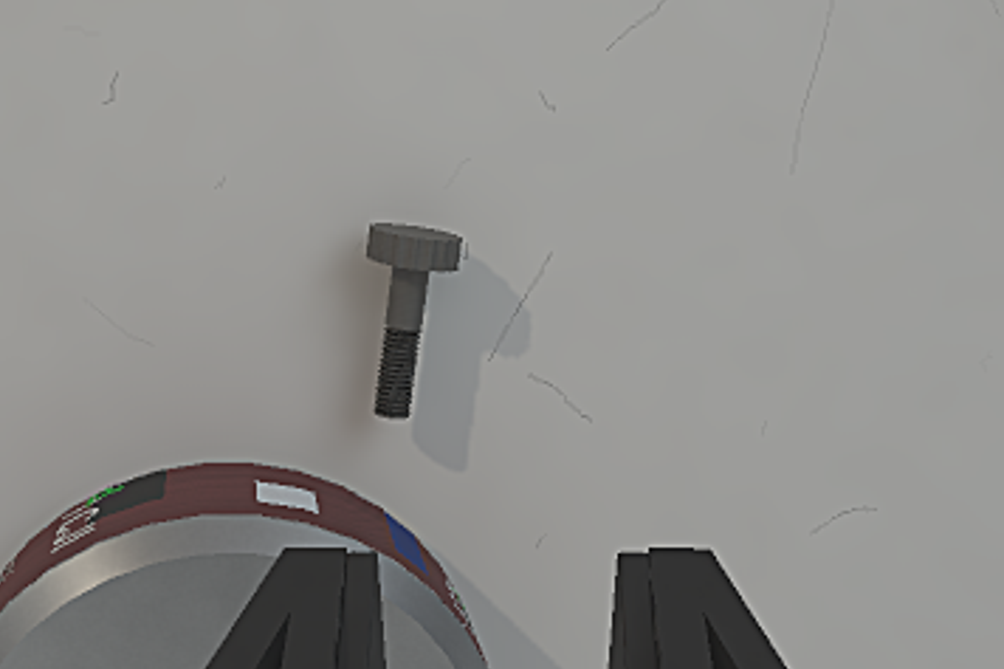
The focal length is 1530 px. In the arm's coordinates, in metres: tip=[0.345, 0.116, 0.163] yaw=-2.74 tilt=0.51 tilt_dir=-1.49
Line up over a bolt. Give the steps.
Bolt: pixel (407, 303)
Spot straight below the gripper: (348, 290)
Error right in the picture ~ 0.009 m
Error up in the picture ~ 0.000 m
Picture right, in the arm's axes = (cos(yaw), sin(yaw)) = (cos(-2.74), sin(-2.74)) = (-0.920, -0.391)
Picture up, in the arm's axes = (-sin(yaw), cos(yaw)) = (0.391, -0.920)
Move = error right * picture right + error up * picture up = 0.009 * (-0.920, -0.391) + 0.000 * (0.391, -0.920) = (-0.008, -0.004) m
Goal = tip + move = (0.345, 0.116) + (-0.008, -0.004) = (0.337, 0.112) m
Distance to move = sqrt((-0.008)**2 + (-0.004)**2) = 0.009 m
Lined up already (within 0.02 m)? 0.009 < 0.02, so yes
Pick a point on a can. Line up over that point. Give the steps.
Can: pixel (133, 653)
Spot straight below the gripper: (348, 290)
Error right in the picture ~ -0.034 m
Error up in the picture ~ -0.044 m
Picture right, in the arm's axes = (cos(yaw), sin(yaw)) = (cos(-2.74), sin(-2.74)) = (-0.920, -0.391)
Picture up, in the arm's axes = (-sin(yaw), cos(yaw)) = (0.391, -0.920)
Move = error right * picture right + error up * picture up = -0.034 * (-0.920, -0.391) + (-0.044) * (0.391, -0.920) = (0.014, 0.054) m
Goal = tip + move = (0.345, 0.116) + (0.014, 0.054) = (0.359, 0.170) m
Distance to move = sqrt(0.014**2 + 0.054**2) = 0.056 m
Lined up already (within 0.02 m)? 0.056 >= 0.02, so no
